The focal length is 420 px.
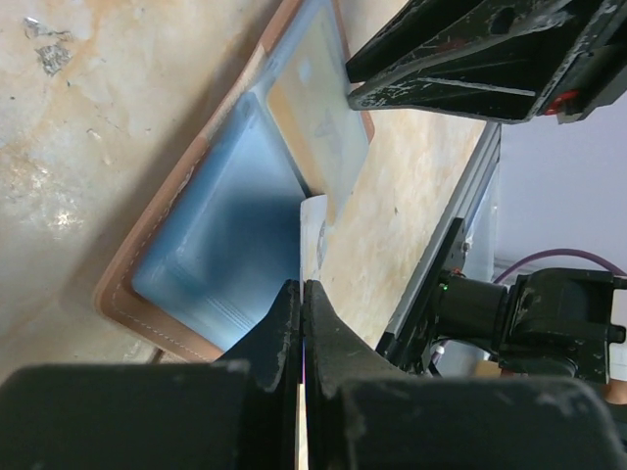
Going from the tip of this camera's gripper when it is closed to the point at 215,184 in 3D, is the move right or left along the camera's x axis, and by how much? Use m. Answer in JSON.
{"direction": "left", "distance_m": 0.026}

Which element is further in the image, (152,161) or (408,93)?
(408,93)

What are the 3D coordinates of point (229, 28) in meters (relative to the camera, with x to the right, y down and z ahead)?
(-0.029, -0.070, 0.142)

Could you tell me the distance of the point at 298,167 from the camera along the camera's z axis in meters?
0.172

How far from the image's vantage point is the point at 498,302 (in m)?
0.378

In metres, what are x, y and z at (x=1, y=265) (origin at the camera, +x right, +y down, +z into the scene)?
(-0.072, 0.007, 0.095)

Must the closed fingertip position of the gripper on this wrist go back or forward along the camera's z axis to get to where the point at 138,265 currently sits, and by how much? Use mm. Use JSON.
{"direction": "back", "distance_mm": 34}

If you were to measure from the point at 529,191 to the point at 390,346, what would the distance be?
435 millimetres

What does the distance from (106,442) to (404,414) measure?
0.072 feet

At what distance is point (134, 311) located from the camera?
12.0 centimetres

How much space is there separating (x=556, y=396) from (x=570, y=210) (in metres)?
0.710

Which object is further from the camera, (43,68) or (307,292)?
(307,292)

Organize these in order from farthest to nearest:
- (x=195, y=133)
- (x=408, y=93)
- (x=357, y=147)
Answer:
(x=357, y=147), (x=408, y=93), (x=195, y=133)

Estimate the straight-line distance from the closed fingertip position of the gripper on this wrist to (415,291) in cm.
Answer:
25.4

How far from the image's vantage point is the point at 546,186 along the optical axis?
0.633 metres

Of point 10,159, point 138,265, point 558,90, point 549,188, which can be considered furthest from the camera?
point 549,188

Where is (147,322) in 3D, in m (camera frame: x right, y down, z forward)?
(-0.049, 0.026, 0.124)

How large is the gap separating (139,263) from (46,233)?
2.4 centimetres

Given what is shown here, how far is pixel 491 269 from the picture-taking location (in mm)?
743

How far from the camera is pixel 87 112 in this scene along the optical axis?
0.348 feet

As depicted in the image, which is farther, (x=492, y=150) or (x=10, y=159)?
(x=492, y=150)

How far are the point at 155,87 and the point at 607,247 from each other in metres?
0.725

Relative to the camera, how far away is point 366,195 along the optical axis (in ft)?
0.860

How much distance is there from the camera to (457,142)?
0.423 m

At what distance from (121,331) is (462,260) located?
0.433 metres

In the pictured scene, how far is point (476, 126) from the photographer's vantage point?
0.485 metres

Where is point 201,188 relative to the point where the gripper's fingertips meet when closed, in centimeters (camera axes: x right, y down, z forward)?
(-3.0, -3.3, -2.4)
